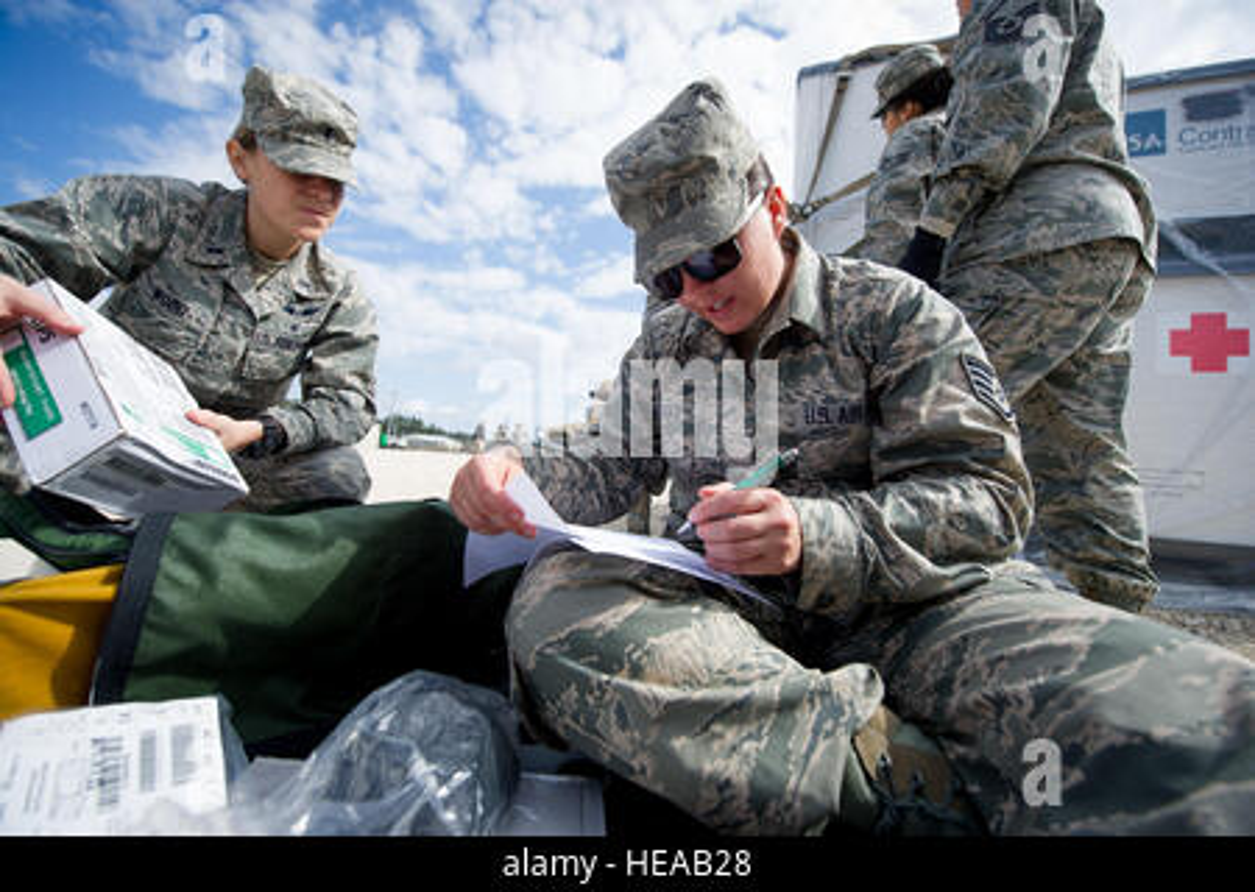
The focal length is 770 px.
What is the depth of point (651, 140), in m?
0.827
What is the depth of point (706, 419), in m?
0.925
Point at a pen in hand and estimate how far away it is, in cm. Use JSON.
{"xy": [757, 480], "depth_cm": 70.6}
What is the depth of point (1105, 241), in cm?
120.2
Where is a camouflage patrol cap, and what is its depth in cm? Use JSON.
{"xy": [684, 179], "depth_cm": 81.3}
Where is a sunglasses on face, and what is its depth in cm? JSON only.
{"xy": [704, 263], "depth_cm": 81.2}
